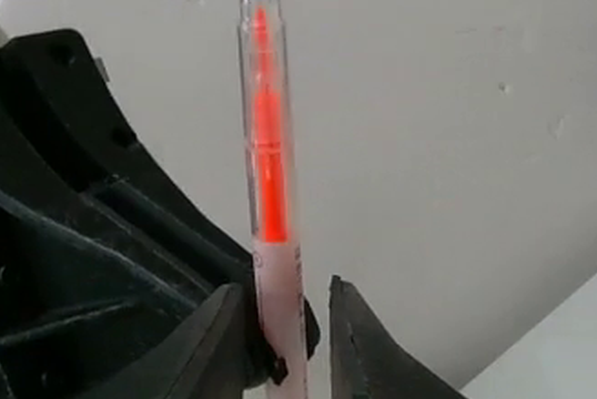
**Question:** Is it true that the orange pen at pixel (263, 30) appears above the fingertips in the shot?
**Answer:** Yes.

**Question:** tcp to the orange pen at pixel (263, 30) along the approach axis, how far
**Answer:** The along-axis distance from the fingertips to the orange pen at pixel (263, 30) works out to 3.0 centimeters.

